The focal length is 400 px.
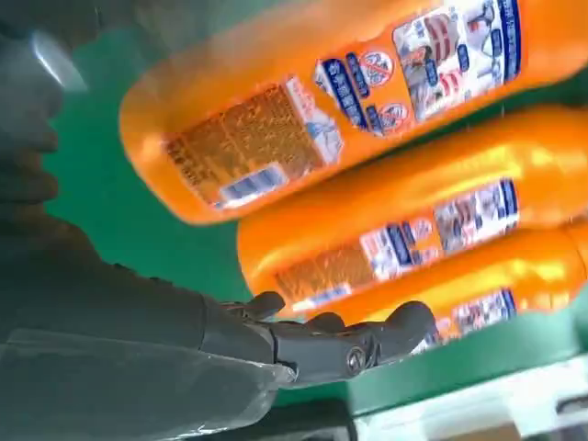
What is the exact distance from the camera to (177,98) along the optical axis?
17.3 centimetres

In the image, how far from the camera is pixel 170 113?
0.174 meters

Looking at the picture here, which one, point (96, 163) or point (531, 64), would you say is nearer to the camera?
point (531, 64)

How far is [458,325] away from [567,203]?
5.46 inches

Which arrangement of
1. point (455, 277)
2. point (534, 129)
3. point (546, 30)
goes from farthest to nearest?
point (455, 277) > point (534, 129) > point (546, 30)

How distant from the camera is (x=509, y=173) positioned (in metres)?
0.223

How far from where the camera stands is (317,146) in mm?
182

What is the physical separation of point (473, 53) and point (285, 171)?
9.7 cm

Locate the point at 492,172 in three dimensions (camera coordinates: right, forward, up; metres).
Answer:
(0.117, 0.223, 0.028)

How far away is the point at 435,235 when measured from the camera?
24.0cm

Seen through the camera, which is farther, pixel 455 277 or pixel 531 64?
pixel 455 277

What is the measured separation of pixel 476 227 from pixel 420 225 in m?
0.038

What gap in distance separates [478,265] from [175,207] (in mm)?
237

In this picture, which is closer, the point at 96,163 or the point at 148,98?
the point at 148,98

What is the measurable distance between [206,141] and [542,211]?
8.07 inches

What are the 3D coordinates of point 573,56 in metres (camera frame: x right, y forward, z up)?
(0.122, 0.161, 0.072)

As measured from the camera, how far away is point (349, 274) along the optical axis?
0.838ft

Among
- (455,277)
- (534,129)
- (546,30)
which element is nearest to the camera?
(546,30)

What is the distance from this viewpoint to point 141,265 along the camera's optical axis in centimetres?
33.1

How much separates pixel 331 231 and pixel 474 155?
3.79 inches

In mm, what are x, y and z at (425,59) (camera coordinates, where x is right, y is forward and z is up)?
(55, 160, 67)

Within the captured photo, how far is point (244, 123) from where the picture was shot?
0.173m

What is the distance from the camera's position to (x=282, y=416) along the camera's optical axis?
0.617m
